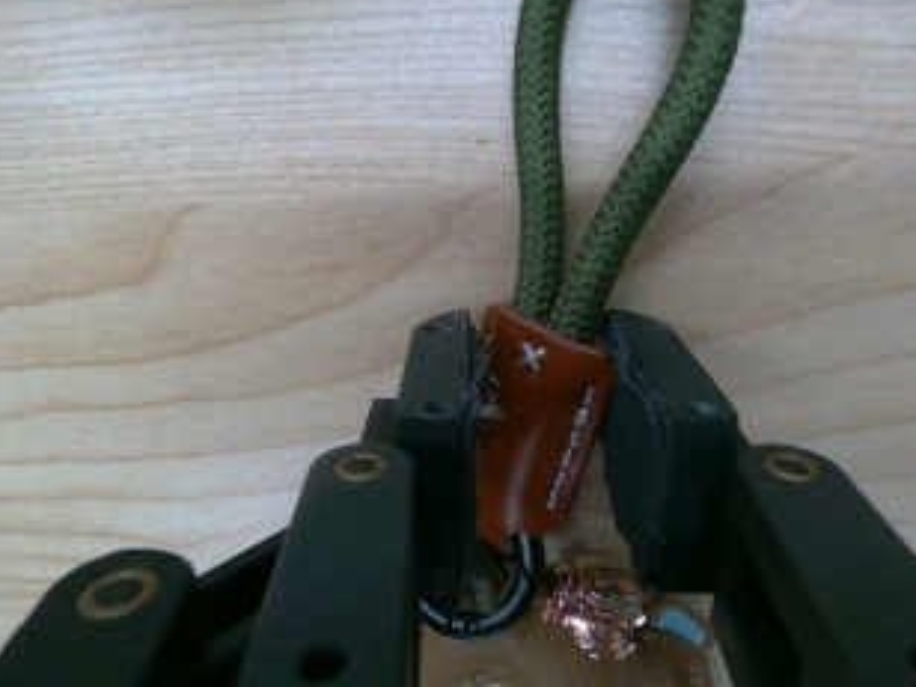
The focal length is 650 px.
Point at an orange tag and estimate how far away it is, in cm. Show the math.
Pixel: (545, 388)
Endpoints: (540, 535), (549, 327)
Apparent size = √((549 − 540)² + (535 − 327)²) = 208 px
True size ≈ 2.9 cm
Distance = focal length × true size / apparent size = 650 × 2.9 / 208 = 9.1 cm
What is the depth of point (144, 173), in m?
0.115
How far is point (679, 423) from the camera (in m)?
0.069
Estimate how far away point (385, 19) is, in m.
0.104
